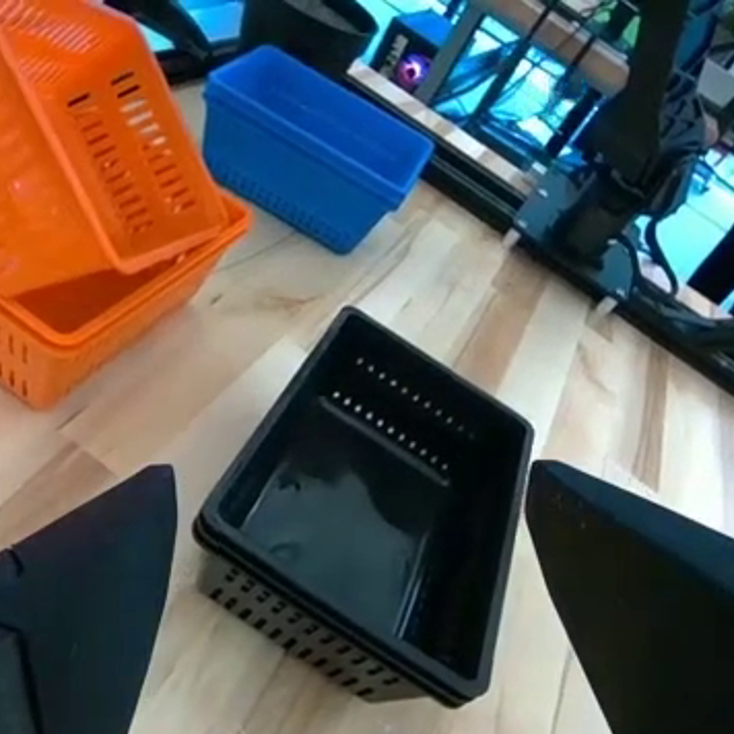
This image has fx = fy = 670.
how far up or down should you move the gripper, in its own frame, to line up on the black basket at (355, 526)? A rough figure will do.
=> The gripper's vertical error to the black basket at (355, 526), expressed in its own frame, is 12 cm down.
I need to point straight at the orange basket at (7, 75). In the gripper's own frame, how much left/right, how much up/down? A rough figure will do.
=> It's 10 cm left and 7 cm up in the gripper's frame.
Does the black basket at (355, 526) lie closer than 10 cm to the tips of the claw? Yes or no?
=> no
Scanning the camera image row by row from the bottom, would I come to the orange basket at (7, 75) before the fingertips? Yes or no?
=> No.
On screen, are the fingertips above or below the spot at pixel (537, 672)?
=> In the photo, the fingertips are above the spot at pixel (537, 672).
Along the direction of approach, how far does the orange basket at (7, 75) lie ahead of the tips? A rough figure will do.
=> Around 14 cm to go.
